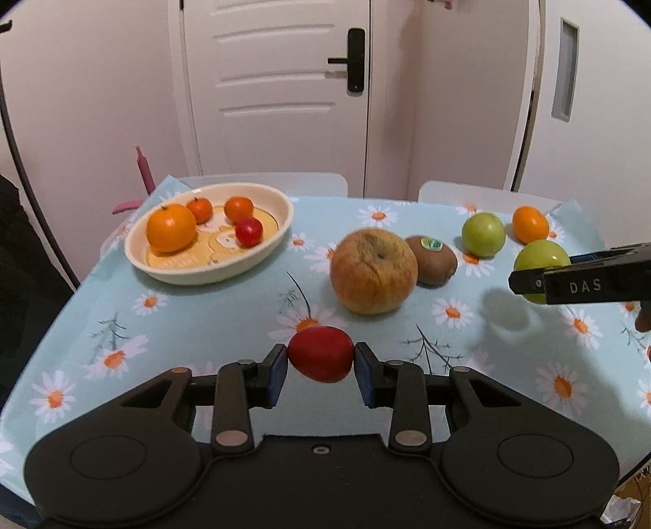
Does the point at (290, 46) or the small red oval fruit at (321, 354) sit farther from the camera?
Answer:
The point at (290, 46).
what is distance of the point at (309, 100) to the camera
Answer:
1.066 metres.
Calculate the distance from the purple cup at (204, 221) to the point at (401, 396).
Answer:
Purple cup not visible.
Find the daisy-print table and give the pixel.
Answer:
(203, 309)
